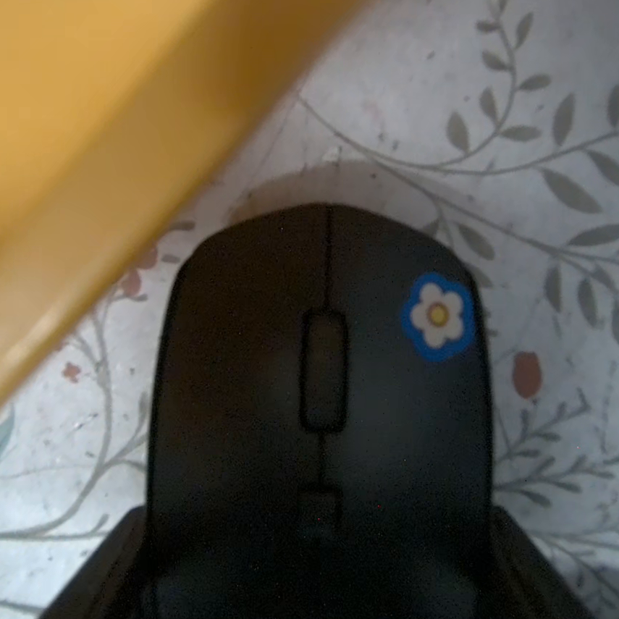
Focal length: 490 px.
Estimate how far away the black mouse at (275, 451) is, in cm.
7.6
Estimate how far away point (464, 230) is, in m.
0.09
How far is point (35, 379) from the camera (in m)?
0.10
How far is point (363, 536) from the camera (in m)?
0.07
